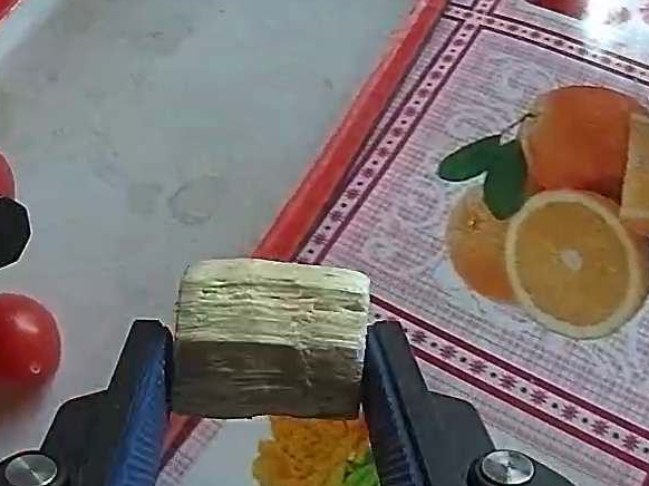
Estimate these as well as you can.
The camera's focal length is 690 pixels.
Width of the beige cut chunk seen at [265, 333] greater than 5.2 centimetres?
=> No.
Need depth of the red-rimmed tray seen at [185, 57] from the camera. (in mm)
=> 278 millimetres.
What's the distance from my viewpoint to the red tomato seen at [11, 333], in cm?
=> 18.7 centimetres.
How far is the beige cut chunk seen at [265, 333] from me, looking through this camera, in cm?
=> 10.8 centimetres.
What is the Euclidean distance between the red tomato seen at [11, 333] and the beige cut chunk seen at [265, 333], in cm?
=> 11.0 centimetres.
